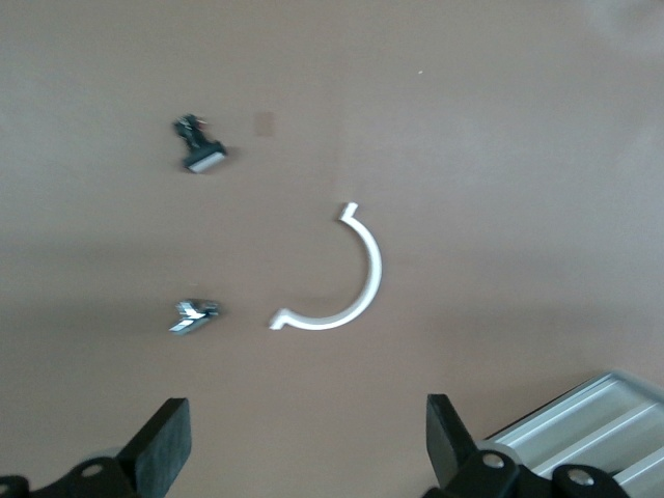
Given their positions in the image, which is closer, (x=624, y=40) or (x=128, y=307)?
(x=128, y=307)

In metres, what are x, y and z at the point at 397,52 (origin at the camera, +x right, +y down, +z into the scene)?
(0.081, -0.259, 0.514)

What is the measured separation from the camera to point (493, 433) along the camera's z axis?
0.622 m

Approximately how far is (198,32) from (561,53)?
0.479 m

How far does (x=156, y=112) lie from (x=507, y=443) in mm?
670

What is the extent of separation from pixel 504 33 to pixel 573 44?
0.102 meters

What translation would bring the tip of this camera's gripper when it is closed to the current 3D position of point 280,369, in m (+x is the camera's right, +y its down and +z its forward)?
(-0.065, 0.099, 0.391)

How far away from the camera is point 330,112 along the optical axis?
0.513 meters

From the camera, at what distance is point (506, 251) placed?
0.579m

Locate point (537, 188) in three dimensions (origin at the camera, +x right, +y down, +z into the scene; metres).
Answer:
(0.290, -0.093, 0.571)

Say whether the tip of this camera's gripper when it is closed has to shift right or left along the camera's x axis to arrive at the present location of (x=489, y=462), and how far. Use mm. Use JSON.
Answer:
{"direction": "right", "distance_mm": 50}

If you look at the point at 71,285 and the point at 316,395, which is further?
the point at 316,395

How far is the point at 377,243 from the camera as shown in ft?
1.802

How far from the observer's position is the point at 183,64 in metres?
0.479

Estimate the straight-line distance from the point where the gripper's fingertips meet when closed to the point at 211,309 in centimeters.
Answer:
38.4

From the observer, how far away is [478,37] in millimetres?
527

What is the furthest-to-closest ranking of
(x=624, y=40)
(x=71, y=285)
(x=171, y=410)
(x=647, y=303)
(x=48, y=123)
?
(x=647, y=303) → (x=624, y=40) → (x=71, y=285) → (x=48, y=123) → (x=171, y=410)

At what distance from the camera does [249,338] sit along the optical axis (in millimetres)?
542

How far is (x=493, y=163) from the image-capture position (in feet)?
1.824

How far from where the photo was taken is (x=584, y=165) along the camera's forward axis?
0.577 m

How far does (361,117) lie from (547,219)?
0.308m

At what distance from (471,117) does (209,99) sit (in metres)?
0.343

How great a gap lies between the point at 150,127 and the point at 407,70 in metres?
0.330

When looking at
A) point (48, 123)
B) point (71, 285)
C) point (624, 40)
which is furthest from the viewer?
point (624, 40)

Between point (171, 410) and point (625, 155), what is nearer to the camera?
point (171, 410)

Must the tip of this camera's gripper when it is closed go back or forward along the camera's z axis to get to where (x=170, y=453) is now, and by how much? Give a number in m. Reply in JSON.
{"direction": "back", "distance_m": 0.031}

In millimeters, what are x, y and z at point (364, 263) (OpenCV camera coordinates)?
(40, 13, 550)
